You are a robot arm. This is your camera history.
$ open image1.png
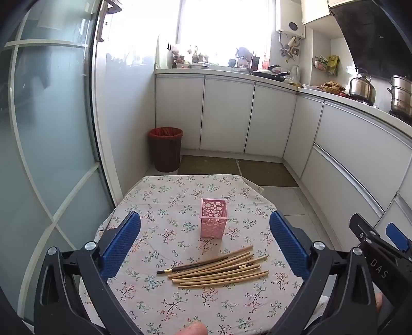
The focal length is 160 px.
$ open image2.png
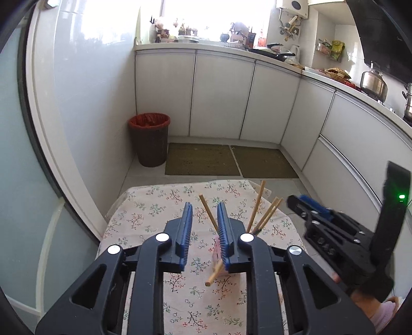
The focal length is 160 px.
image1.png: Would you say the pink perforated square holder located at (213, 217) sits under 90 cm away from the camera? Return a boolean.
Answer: True
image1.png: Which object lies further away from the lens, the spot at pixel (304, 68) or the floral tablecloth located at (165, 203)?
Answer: The farther one is the spot at pixel (304, 68).
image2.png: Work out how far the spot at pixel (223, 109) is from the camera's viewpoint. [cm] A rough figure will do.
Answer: 109 cm.
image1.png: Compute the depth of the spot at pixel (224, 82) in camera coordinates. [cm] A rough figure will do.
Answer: The depth is 111 cm.
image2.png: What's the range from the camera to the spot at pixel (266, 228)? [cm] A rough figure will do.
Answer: Around 46 cm.
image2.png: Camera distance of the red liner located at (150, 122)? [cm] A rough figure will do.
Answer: That's 101 cm.
